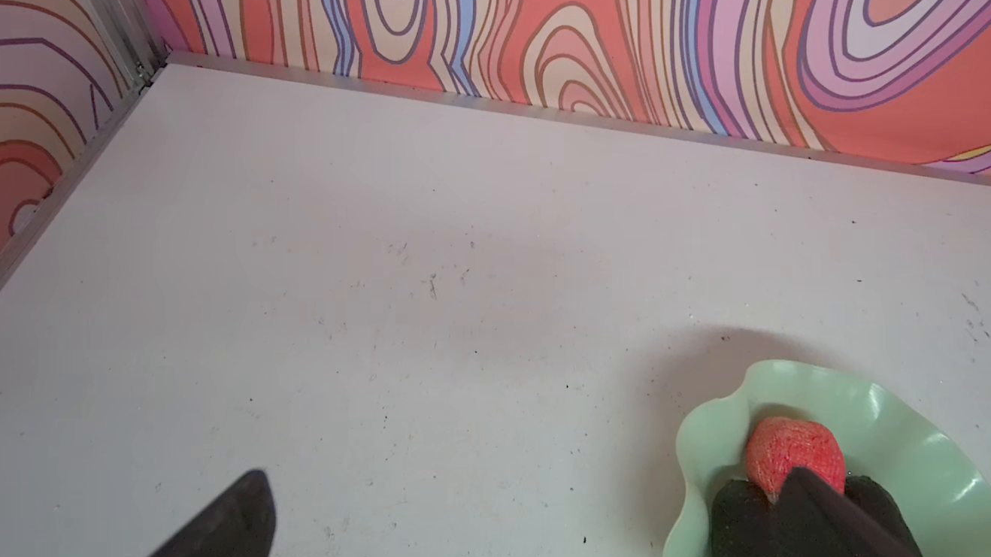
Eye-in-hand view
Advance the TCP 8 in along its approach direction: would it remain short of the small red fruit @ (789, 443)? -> No.
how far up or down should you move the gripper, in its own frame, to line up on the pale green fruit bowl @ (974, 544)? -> Down 8.6 in.
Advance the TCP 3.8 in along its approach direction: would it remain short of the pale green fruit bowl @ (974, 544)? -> Yes.
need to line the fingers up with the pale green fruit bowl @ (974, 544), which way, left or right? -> right
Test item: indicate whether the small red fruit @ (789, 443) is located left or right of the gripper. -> right
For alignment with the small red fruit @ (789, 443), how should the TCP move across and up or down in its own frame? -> Right 6.5 in, down 6.5 in.
